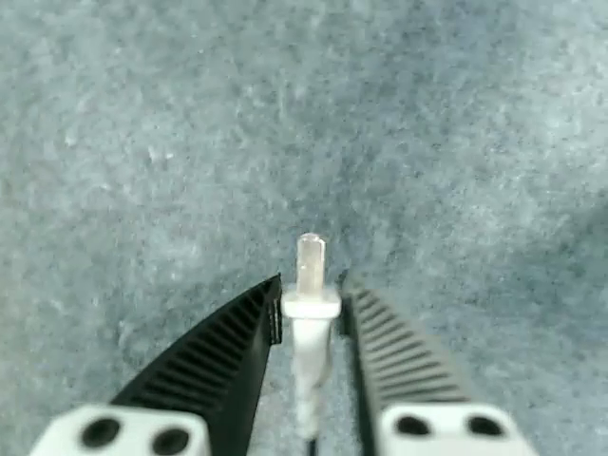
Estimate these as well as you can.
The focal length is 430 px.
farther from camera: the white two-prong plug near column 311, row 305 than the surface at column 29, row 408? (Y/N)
N
